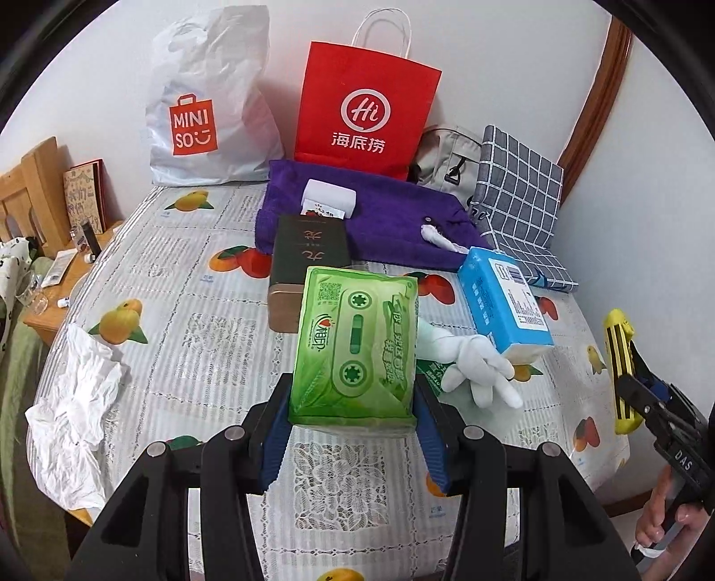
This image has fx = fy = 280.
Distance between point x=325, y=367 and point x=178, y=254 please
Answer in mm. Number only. 309
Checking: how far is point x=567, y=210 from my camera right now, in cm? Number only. 58.1
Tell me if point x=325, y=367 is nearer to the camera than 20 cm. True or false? True.
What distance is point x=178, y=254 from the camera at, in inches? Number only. 11.8
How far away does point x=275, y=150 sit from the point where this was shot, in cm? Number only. 42.1
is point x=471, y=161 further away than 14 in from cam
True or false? True.
